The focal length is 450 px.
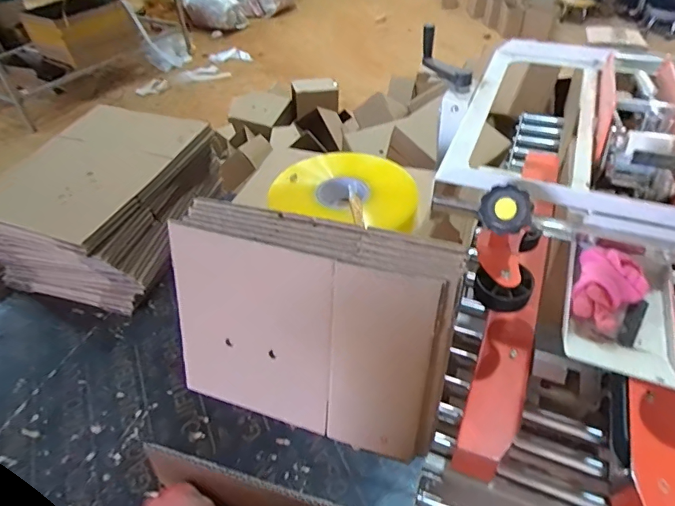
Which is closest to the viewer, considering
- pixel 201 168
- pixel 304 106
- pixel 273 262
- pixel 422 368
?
pixel 422 368

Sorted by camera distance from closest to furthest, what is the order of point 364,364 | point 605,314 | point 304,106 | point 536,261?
point 605,314 < point 364,364 < point 536,261 < point 304,106

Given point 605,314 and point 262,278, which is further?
point 262,278

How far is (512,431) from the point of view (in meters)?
0.658

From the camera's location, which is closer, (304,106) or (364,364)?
(364,364)

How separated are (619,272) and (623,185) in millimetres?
214

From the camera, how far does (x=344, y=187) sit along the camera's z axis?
0.789 m

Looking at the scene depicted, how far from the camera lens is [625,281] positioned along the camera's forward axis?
1.848 feet

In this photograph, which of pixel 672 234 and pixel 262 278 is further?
pixel 262 278

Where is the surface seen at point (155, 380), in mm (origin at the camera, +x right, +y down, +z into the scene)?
(-335, 235, 847)

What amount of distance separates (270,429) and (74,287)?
651 millimetres

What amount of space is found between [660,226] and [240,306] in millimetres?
669

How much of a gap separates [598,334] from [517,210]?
0.188 m

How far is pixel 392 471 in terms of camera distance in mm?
698

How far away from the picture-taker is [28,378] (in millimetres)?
891

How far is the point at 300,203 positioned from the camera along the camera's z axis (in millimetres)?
781

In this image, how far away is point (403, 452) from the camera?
694mm

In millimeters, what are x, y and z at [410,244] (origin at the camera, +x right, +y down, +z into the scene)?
(99, -11, 602)

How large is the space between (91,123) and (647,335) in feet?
3.947

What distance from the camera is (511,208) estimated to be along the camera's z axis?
23.78 inches

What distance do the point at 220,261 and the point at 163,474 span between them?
385mm

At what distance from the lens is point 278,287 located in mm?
836

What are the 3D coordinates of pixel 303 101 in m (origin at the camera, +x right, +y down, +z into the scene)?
(-0.194, -0.877, 2.631)
